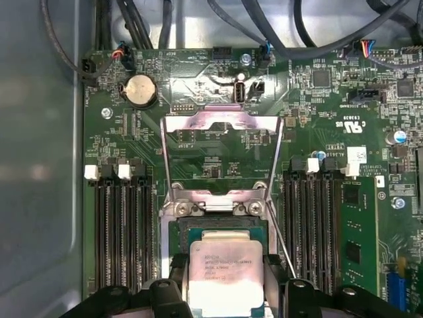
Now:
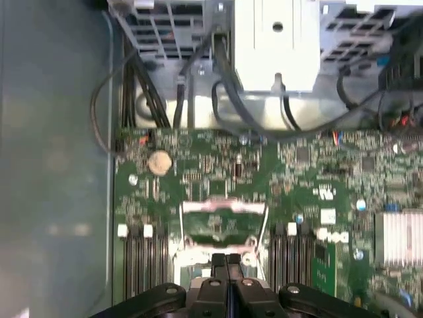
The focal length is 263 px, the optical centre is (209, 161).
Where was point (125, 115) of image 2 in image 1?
[99, 40]
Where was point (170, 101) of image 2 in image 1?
[155, 26]
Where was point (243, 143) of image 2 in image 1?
[246, 64]
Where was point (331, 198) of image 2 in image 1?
[360, 131]
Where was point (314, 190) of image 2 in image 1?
[338, 122]
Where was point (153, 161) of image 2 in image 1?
[131, 87]
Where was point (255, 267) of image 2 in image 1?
[265, 220]
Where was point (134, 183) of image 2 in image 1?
[108, 116]
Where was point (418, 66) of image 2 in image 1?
out of view
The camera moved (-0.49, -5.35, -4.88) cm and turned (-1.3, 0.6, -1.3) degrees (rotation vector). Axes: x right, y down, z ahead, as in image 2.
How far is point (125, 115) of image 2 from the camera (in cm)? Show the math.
Same point in image 1: (99, 40)
Lens distortion: small
With the camera's turn undone = (99, 40) rotated by (1.3, -0.6, 1.3) degrees = (97, 30)
Disparity in y = 30 − 115 = -85 px
Pixels from centre = 30 − 161 = -131 px
Depth = (focal length × move down − pixels from centre × move ahead) ÷ disparity = (263 × (-5.35) − (-131) × (-4.88)) ÷ (-85) = (-1407.05 − 639.28) ÷ (-85) = -2046.33 ÷ (-85) = 24.1 cm
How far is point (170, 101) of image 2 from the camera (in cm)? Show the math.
Same point in image 1: (155, 26)
Lens distortion: small
With the camera's turn undone = (155, 26) rotated by (1.3, -0.6, 1.3) degrees = (155, 17)
Disparity in y = 17 − 101 = -84 px
Pixels from centre = 17 − 161 = -144 px
Depth = (focal length × move down − pixels from centre × move ahead) ÷ disparity = (263 × (-5.35) − (-144) × (-4.88)) ÷ (-84) = (-1407.05 − 702.72) ÷ (-84) = -2109.77 ÷ (-84) = 25.1 cm
